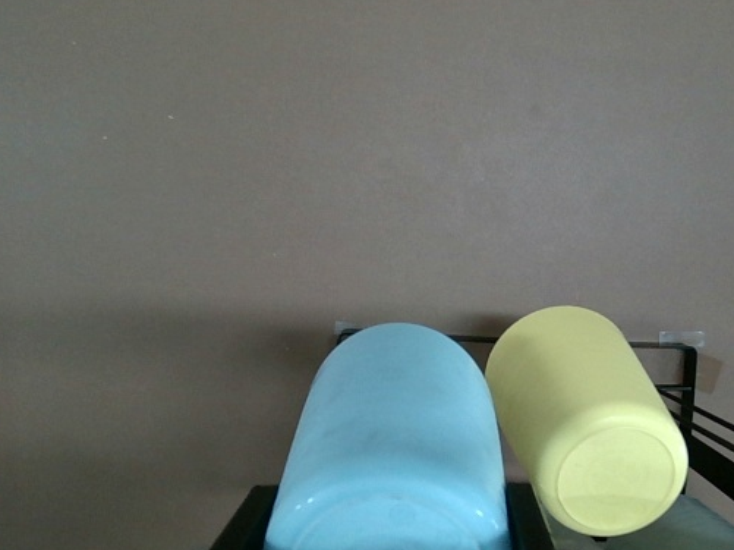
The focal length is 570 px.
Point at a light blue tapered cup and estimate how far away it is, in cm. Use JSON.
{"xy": [387, 537], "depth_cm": 12.4}
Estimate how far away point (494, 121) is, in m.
0.35
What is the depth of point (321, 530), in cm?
12.4
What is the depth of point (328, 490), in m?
0.12
